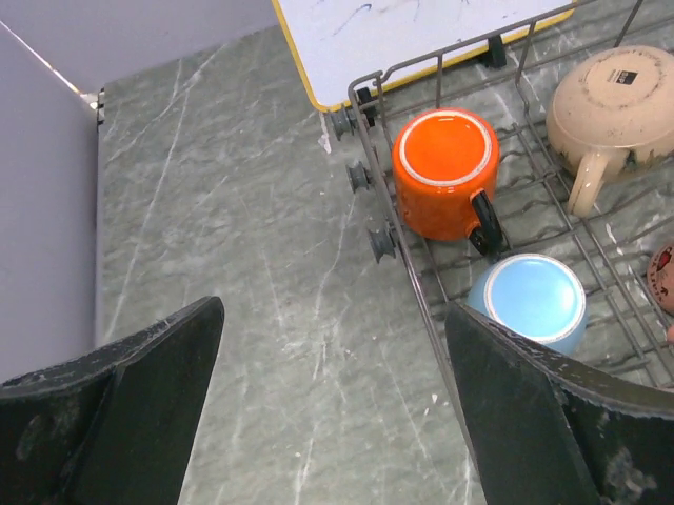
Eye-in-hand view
If I add a logo on one half, which half keeps it off the light blue cup, left or right? left
In pixel coordinates with the origin at the top-left and y increasing downward, which has the larger y value: the light blue cup or the orange mug? the light blue cup
From which side should air be blown at the orange mug to move it away from the photo's middle, right or left? left
A card covers exactly one half of the image, left or right. Which half must it be if the light blue cup is hidden? right
Does the rack at (607, 247) appear somewhere other than left of the photo's centre? yes
